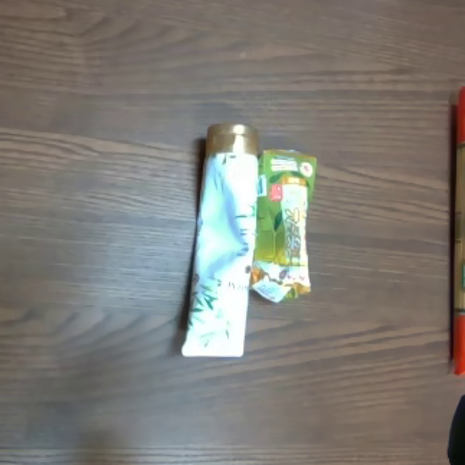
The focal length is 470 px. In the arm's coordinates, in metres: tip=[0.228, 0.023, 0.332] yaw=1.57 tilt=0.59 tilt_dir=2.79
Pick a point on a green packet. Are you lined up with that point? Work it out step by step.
Green packet: at (285, 166)
Going straight down, the gripper lands at: (109, 323)
Offset right in the image ≈ 0.154 m
Offset up in the image ≈ 0.146 m
Image right, in the arm's axes = (cos(yaw), sin(yaw)) = (cos(1.57), sin(1.57)) = (0.001, 1.000)
Image up, in the arm's axes = (-sin(yaw), cos(yaw)) = (-1.000, 0.001)
Move = offset right · image right + offset up · image up = 0.154 · (0.001, 1.000) + 0.146 · (-1.000, 0.001) = (-0.146, 0.154) m
Goal = tip + move = (0.228, 0.023) + (-0.146, 0.154) = (0.082, 0.177) m
Length of the move = √((-0.146)² + 0.154²) = 0.212 m
Lined up (within 0.02 m)? 0.212 ≥ 0.02, so no
